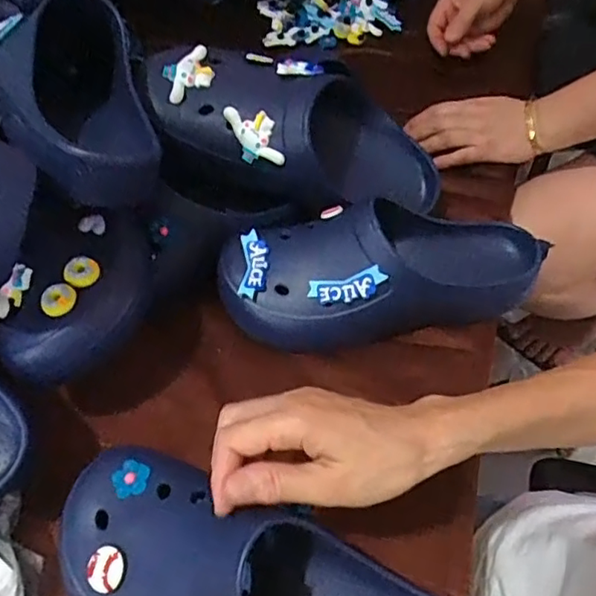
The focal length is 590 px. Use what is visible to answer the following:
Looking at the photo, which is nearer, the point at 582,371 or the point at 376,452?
the point at 376,452

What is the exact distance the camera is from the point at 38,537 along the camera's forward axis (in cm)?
42.9

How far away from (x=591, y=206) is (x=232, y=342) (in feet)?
1.39

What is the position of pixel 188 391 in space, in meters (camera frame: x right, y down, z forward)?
(-0.092, 0.079, 0.499)

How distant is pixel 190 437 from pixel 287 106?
287 mm

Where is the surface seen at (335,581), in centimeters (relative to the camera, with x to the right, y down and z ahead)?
(2.4, 18.1, 37.5)

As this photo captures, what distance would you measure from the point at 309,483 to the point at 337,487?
0.01 m

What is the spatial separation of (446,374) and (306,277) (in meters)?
0.15

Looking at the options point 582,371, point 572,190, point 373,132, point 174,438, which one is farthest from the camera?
point 572,190

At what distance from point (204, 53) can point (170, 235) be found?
16.3cm

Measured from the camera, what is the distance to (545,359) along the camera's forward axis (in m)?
1.05

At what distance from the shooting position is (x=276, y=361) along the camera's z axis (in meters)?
0.51

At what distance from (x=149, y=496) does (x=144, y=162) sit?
0.23 m

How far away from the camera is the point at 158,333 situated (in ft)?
1.82

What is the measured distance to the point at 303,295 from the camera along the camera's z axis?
48.7 centimetres

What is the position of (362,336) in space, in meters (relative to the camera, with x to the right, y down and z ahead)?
(0.055, 0.033, 0.503)

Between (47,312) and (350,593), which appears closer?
(350,593)

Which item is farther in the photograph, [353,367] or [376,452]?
[353,367]

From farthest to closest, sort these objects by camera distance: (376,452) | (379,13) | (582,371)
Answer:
(379,13)
(582,371)
(376,452)

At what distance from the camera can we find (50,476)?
449mm

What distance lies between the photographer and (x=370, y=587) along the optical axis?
0.37m

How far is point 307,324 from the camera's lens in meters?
0.49

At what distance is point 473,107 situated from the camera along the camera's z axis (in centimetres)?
64.7
